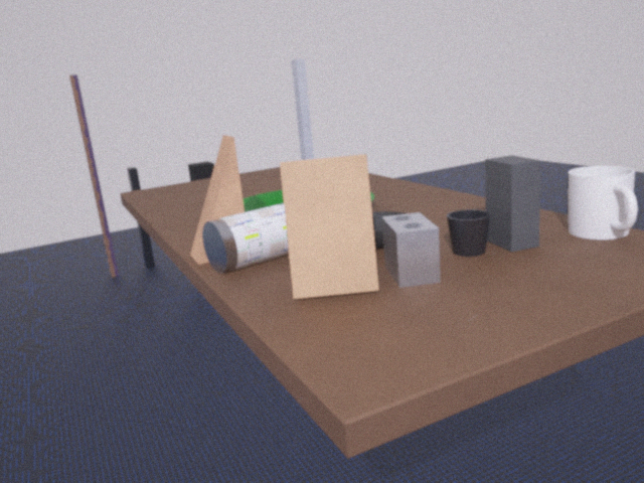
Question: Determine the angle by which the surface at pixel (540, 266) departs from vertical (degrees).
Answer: 90°

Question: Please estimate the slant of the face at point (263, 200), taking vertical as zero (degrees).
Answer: 67°

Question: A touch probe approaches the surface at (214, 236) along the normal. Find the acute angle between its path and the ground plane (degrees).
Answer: 1°

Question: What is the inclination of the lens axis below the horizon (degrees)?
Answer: 16°

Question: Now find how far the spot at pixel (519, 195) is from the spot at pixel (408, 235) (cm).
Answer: 16.5 cm

